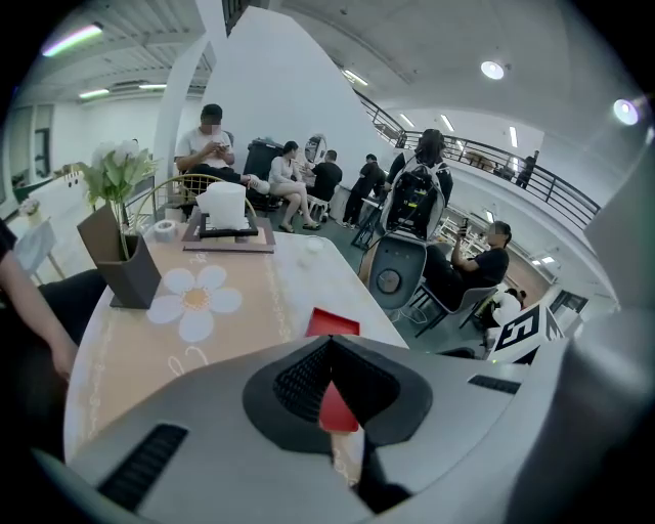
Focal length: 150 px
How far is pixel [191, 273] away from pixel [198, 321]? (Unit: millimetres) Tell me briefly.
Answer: The distance is about 119 mm.
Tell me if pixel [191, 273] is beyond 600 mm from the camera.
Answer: No.
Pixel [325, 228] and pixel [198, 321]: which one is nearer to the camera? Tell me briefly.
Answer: I'd say pixel [198, 321].
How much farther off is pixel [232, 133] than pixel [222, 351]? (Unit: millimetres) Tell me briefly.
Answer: Approximately 1579 mm.
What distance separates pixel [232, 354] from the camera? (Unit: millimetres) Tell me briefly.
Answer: It's about 184 mm away.
